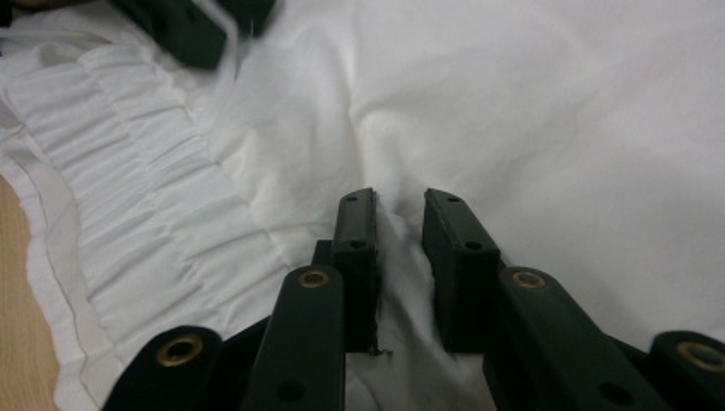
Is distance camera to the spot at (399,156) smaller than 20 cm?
yes

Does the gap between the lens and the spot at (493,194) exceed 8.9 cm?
yes

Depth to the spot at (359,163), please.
Around 13.2 cm.

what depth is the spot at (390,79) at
Around 15.1 cm.

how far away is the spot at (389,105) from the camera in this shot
The spot at (389,105) sits about 14.4 cm away.

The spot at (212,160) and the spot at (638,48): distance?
Somewhere around 16.6 cm.

